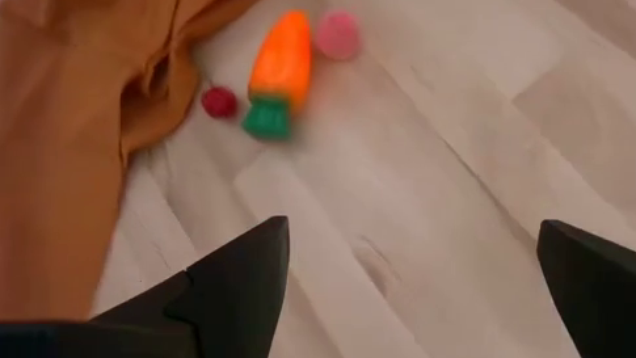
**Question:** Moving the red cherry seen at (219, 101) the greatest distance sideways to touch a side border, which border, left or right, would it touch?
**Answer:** right

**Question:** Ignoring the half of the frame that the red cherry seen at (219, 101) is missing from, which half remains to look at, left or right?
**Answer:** left

